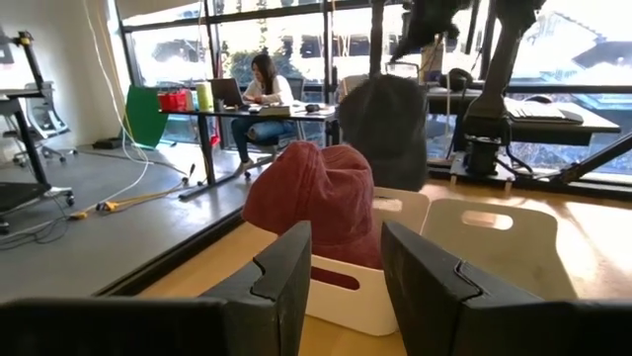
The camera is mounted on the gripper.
estimated 3D distance, the desk near (262, 115) to the red hat near (321, 202) (m): 1.92
depth diff the desk near (262, 115) - the red hat near (321, 202) (m): 1.83
range to pixel (109, 70) (m): 3.89
pixel (136, 129) depth from viewpoint (m): 2.82
